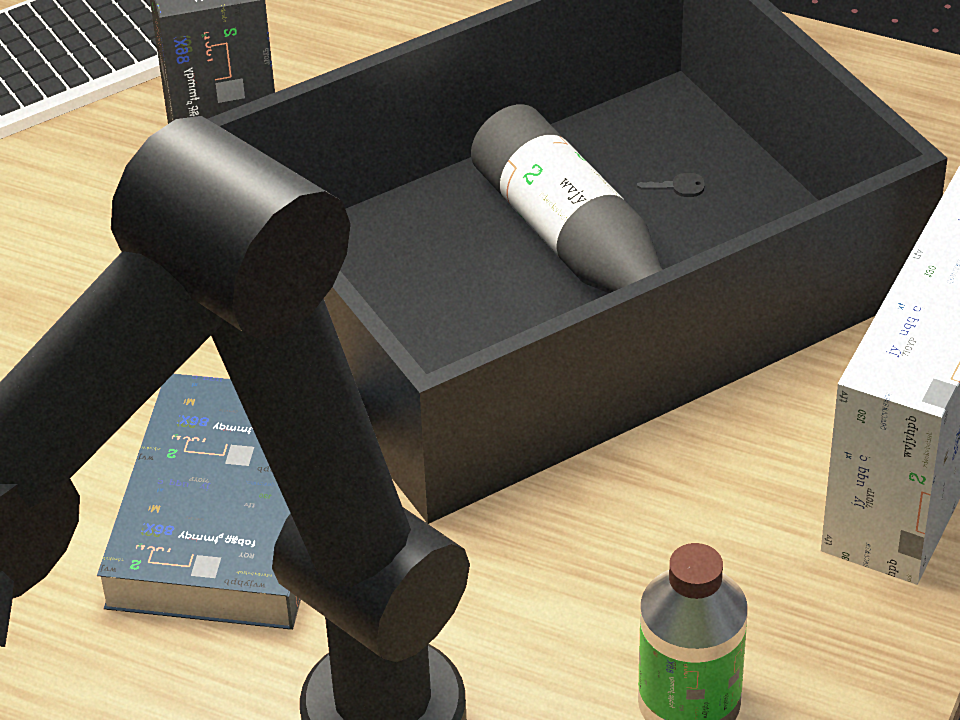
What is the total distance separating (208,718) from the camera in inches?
60.12

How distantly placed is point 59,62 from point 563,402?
55.0 cm

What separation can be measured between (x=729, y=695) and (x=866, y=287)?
0.359 m

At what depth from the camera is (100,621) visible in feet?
5.189

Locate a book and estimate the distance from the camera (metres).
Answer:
[199, 516], 1.596 metres

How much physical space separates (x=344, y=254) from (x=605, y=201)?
1.962 ft

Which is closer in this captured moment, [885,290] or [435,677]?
[435,677]

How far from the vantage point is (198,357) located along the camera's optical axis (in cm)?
174.2

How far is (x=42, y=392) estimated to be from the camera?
1.198m

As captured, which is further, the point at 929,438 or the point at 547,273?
the point at 547,273

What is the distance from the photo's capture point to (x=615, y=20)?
1.868 m

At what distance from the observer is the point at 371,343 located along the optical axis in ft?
5.213

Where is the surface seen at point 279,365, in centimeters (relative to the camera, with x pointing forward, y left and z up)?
(120.7, 9.4, -0.3)

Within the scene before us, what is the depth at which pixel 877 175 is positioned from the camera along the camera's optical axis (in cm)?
167.3

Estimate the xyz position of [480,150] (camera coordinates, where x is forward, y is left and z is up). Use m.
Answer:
(1.819, 0.000, 0.148)

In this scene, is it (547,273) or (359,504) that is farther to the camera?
(547,273)

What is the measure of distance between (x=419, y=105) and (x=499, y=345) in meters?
0.302

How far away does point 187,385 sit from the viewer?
1677 millimetres
